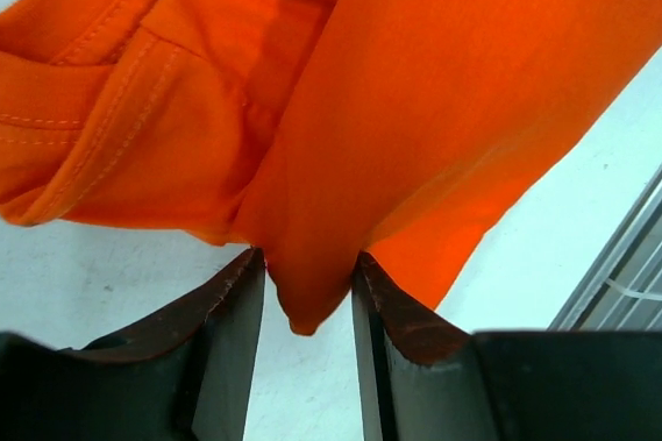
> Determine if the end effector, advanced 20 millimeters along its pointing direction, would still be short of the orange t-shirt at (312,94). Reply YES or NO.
YES
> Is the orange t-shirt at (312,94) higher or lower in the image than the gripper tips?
The orange t-shirt at (312,94) is higher in the image.
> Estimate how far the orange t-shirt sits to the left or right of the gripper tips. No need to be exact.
Should be 2 millimeters to the right.
